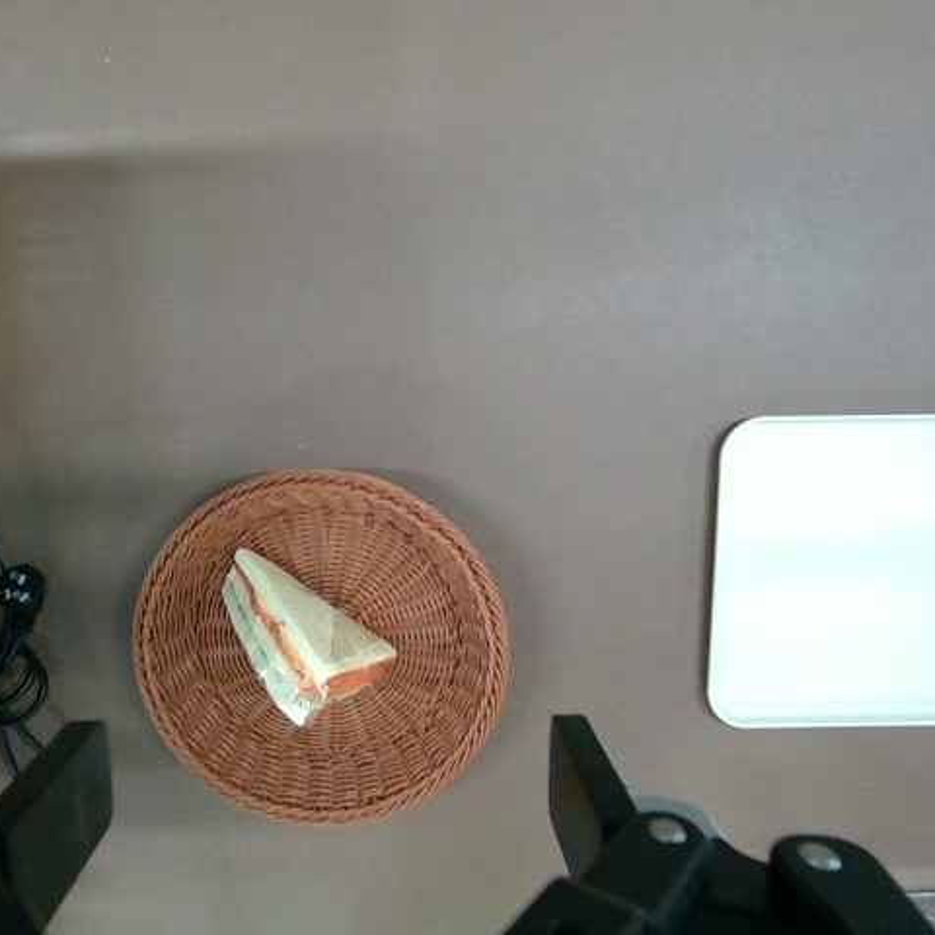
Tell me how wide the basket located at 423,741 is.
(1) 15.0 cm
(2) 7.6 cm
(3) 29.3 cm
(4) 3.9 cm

3

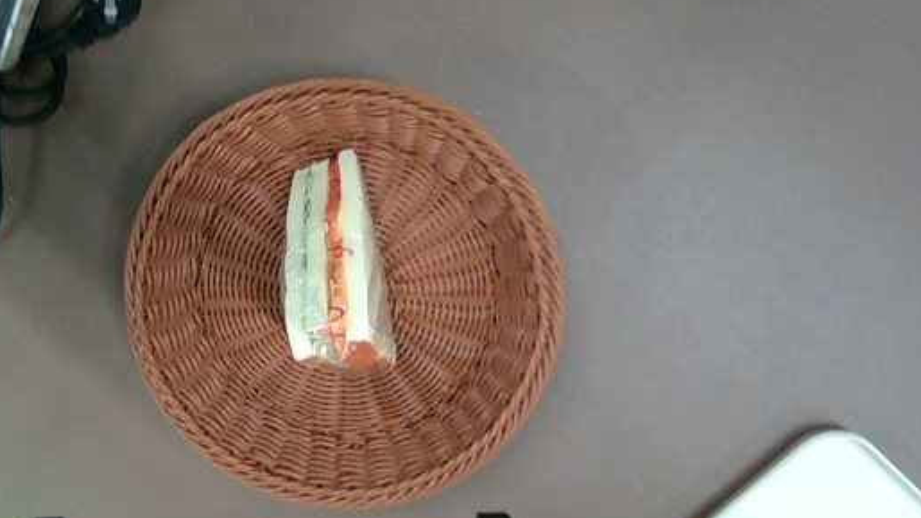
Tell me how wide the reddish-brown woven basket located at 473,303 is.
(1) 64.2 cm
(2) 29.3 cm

2

